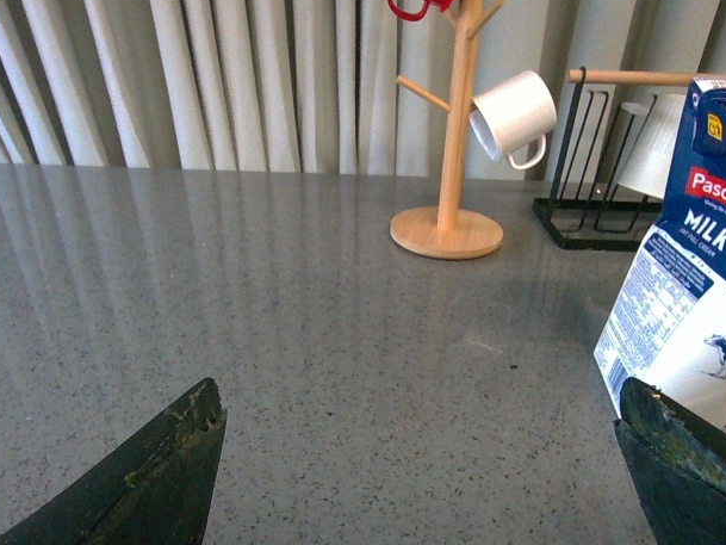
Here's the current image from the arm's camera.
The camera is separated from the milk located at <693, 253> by 10.3 in.
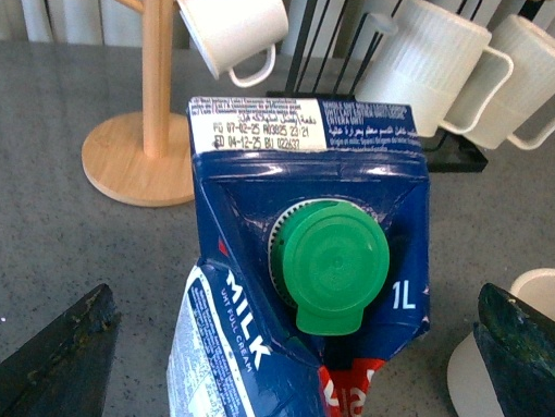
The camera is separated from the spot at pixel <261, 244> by 4.3 in.
